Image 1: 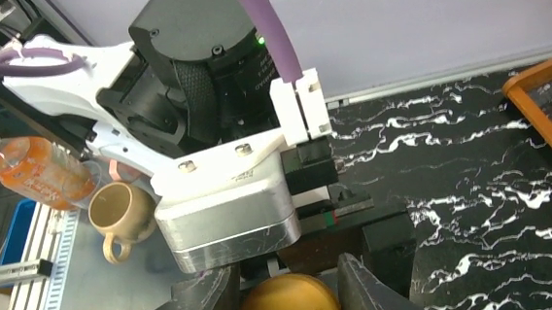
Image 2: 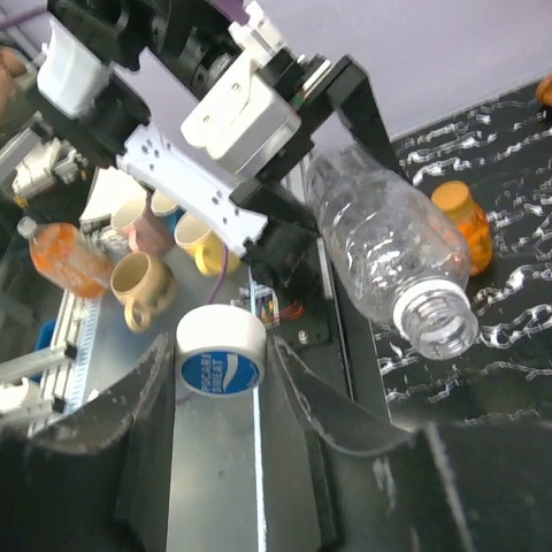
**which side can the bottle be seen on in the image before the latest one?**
left

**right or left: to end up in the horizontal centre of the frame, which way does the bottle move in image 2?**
left

